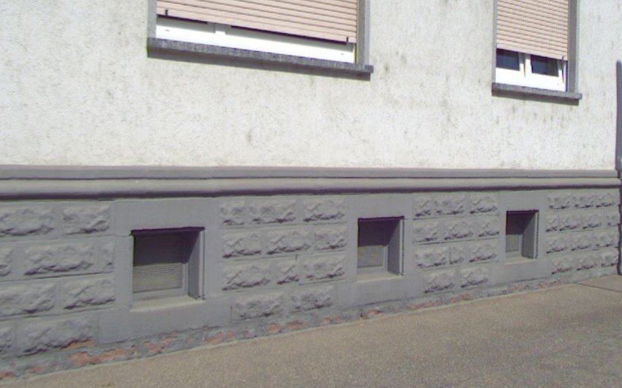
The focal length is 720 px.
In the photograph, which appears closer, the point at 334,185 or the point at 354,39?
the point at 334,185

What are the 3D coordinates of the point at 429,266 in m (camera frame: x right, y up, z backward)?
(1.11, -0.65, -6.73)

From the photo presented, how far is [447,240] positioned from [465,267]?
371 mm

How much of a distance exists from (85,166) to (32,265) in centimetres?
69

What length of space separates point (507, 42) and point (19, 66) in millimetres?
5033

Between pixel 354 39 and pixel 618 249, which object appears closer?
pixel 354 39

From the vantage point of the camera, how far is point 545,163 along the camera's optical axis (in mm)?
7908

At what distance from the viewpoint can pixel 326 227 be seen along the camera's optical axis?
5.91m

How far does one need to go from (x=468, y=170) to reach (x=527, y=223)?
4.21 feet

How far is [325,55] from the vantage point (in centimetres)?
616

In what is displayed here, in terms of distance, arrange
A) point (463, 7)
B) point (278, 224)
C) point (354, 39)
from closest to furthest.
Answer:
point (278, 224), point (354, 39), point (463, 7)

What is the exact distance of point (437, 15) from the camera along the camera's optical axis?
266 inches

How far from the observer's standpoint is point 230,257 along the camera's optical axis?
17.7 ft

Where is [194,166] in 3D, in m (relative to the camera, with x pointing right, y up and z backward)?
(-0.84, 0.20, -5.23)

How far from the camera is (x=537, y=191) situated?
7.74 metres

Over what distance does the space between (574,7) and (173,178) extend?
5.51 meters

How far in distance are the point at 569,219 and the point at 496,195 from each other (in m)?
1.32

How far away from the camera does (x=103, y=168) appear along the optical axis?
478 centimetres

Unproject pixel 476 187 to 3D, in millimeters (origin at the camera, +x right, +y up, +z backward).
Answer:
(1652, 65, -7103)

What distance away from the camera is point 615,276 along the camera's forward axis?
8.42 m

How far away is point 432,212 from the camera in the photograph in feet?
22.1

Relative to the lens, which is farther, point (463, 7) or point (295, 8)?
point (463, 7)

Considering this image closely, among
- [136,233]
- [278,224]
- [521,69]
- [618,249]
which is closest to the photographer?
[136,233]
